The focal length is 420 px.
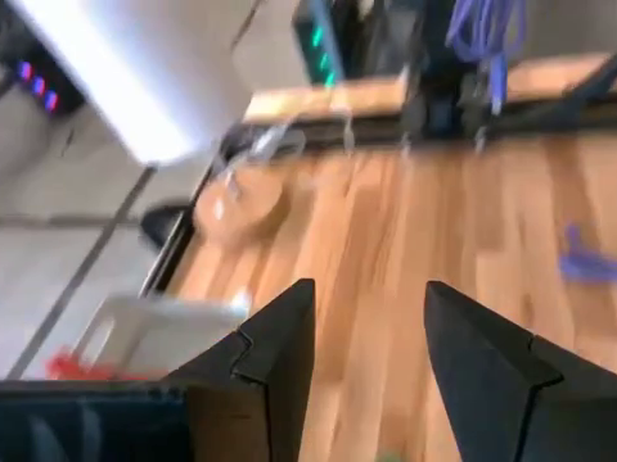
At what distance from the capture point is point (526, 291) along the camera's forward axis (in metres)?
0.43

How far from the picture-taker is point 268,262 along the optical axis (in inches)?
22.51

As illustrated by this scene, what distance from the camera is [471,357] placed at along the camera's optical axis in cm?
7.5

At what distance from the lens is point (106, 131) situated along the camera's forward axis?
3.00 meters

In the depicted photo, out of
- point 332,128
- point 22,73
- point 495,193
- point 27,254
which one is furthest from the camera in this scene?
point 22,73

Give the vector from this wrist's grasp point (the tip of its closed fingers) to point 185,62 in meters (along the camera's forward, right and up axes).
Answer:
(0.316, -0.139, 0.189)

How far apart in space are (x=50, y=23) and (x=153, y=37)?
0.09 metres

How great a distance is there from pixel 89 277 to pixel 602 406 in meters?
2.27

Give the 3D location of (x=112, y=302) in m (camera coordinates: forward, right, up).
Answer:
(0.500, -0.228, -0.083)

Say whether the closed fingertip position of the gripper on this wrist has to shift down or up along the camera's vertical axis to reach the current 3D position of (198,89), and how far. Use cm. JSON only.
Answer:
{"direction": "up", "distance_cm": 16.8}

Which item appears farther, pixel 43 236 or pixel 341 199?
pixel 43 236

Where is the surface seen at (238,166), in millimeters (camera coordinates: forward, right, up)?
(679, -111, 104)

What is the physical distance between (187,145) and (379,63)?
1.97 meters

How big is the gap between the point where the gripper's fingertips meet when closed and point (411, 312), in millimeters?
372

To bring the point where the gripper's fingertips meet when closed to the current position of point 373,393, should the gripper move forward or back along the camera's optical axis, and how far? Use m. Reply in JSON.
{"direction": "forward", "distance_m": 0.306}

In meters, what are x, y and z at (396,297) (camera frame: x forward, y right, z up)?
(0.477, 0.103, -0.077)

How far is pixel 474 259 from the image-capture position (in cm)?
47.7

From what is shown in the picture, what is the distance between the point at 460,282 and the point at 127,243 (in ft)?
6.43

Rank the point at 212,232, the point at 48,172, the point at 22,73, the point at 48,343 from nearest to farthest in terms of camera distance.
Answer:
the point at 212,232 < the point at 48,343 < the point at 48,172 < the point at 22,73

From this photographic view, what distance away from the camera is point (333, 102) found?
0.76 metres

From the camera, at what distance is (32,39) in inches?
118.61

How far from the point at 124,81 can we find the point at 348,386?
381 mm

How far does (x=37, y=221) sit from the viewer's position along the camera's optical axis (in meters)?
2.50

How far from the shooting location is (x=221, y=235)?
0.59 metres

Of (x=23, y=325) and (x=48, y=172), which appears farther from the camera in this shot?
(x=48, y=172)

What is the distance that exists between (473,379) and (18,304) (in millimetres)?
2444

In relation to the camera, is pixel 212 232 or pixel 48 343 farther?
pixel 48 343
